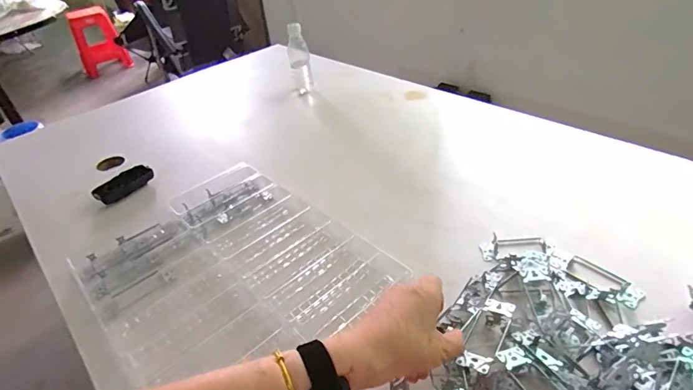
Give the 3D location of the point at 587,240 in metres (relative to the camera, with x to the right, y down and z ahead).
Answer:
(0.339, 0.064, 0.592)

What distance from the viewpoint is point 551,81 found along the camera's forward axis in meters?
1.607

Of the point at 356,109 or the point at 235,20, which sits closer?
the point at 356,109

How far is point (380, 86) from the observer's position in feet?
3.394

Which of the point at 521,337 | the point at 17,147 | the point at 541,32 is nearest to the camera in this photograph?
the point at 521,337

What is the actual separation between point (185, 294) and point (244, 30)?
2.218 m

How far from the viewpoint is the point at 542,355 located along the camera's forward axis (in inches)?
17.46

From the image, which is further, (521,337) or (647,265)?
(647,265)

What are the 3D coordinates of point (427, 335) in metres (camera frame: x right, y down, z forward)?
(0.072, 0.126, 0.377)

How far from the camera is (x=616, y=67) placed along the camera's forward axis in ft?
4.949

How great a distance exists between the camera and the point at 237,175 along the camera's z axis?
0.775m

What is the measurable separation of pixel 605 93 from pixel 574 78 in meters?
0.123

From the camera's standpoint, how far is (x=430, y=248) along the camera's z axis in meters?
0.616

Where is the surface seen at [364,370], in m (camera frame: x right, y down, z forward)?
(0.015, 0.145, 0.347)

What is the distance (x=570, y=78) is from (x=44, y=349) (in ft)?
6.866

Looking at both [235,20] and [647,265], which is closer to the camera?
[647,265]

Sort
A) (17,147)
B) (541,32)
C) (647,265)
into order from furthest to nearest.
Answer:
(541,32) → (17,147) → (647,265)

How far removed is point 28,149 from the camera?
3.290ft

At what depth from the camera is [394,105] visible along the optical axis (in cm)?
97.1

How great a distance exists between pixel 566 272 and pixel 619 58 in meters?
1.300

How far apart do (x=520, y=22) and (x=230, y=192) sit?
4.437 feet

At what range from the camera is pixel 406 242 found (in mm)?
631

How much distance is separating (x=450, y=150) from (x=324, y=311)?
0.437 metres
